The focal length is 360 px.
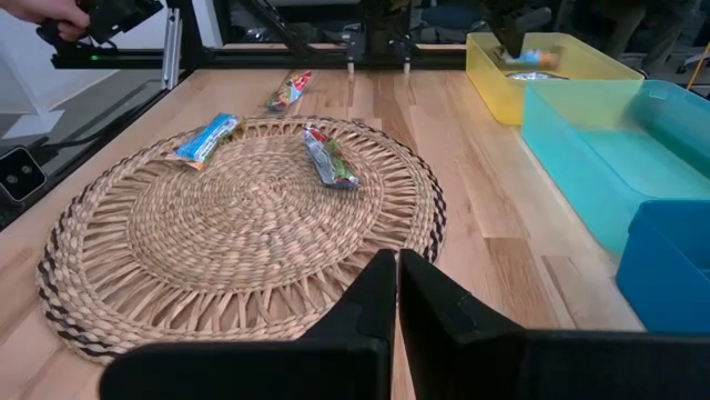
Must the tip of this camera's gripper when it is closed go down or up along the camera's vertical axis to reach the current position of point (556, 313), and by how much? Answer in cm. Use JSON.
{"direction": "down", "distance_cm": 6.7}

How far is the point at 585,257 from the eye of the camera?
0.301m

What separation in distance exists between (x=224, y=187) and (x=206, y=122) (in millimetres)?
196

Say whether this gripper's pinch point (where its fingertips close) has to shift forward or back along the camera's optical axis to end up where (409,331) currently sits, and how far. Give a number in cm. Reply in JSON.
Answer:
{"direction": "back", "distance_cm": 3.3}

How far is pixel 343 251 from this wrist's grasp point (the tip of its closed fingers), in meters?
0.198

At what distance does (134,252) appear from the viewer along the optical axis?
297 millimetres

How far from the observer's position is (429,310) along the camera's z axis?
60mm

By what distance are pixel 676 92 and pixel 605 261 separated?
302mm

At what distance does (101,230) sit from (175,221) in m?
0.062

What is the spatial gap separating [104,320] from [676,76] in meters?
3.502

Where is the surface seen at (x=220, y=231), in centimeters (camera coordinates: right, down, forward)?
(-16.0, 2.7, 32.2)

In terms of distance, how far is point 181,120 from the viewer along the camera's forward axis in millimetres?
515

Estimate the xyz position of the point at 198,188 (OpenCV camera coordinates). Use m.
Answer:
(-0.208, -0.018, 0.369)

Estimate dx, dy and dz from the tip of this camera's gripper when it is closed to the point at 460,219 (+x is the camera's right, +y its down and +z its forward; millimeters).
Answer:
(71, -3, 233)

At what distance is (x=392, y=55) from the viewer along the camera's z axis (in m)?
0.684

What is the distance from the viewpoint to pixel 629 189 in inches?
10.63

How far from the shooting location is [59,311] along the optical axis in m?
0.250

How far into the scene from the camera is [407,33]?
0.655 m

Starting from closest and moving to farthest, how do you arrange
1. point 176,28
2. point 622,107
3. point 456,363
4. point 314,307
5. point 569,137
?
1. point 456,363
2. point 314,307
3. point 569,137
4. point 622,107
5. point 176,28

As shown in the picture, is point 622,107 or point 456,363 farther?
point 622,107

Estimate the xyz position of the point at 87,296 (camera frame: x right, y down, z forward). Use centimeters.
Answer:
(-23.8, 7.4, 26.5)

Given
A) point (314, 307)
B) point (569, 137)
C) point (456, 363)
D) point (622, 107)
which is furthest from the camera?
point (622, 107)

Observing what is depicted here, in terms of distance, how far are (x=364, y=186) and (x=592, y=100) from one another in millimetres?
348

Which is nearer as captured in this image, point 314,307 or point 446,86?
point 314,307

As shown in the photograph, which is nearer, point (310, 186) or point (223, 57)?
point (310, 186)

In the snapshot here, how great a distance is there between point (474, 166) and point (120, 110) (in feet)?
1.840

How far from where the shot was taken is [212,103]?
567 mm
